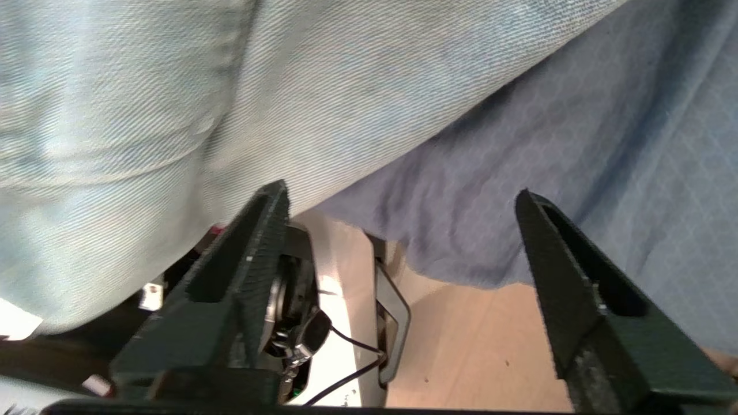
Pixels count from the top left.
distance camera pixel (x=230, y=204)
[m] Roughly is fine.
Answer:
0.18 m
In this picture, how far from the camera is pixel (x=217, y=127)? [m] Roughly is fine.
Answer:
0.15 m
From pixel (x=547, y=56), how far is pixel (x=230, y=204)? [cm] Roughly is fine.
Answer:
15 cm
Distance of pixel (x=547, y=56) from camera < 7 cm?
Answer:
no
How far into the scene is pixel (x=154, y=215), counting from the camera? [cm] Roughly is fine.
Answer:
15 cm
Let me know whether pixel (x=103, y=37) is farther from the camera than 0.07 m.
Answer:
yes
